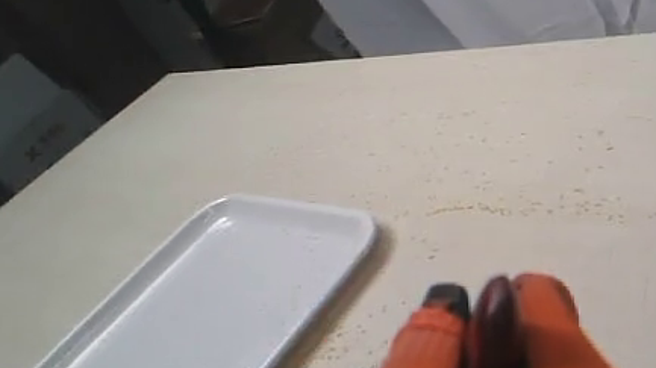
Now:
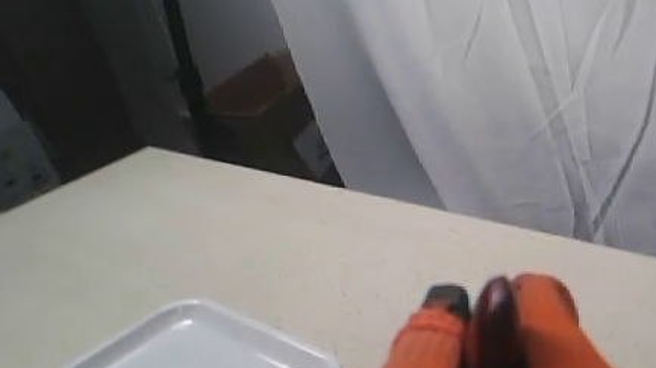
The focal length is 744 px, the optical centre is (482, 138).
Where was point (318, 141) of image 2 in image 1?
[335, 30]
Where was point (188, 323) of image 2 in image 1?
[224, 220]
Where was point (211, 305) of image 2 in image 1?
[242, 197]
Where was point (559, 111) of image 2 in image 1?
out of view
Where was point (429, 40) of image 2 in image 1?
out of view
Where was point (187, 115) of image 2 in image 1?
[199, 36]
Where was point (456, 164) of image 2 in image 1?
[471, 6]
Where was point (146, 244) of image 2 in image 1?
[177, 160]
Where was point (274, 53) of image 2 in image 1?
out of view
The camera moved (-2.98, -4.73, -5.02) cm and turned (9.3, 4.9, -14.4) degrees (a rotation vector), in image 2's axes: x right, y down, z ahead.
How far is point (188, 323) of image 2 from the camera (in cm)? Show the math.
Same point in image 1: (224, 220)
Lens distortion: small
Corrected for the turn = (224, 220) rotated by (-9.3, -4.9, 14.4) degrees = (114, 269)
Disparity in x = 114 - 188 = -74 px
Pixels from centre = 114 - 482 = -368 px
Depth = (focal length × move right - pixels from centre × move ahead) / disparity = (744 × (-2.98) - (-368) × (-5.02)) / (-74) = (-2217.12 - 1847.36) / (-74) = -4064.48 / (-74) = 54.9 cm
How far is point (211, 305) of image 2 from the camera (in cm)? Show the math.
Same point in image 1: (242, 197)
Lens distortion: small
Corrected for the turn = (242, 197) rotated by (-9.3, -4.9, 14.4) degrees = (141, 250)
Disparity in x = 141 - 211 = -70 px
Pixels from centre = 141 - 482 = -341 px
Depth = (focal length × move right - pixels from centre × move ahead) / disparity = (744 × (-2.98) - (-341) × (-5.02)) / (-70) = (-2217.12 - 1711.82) / (-70) = -3928.94 / (-70) = 56.1 cm
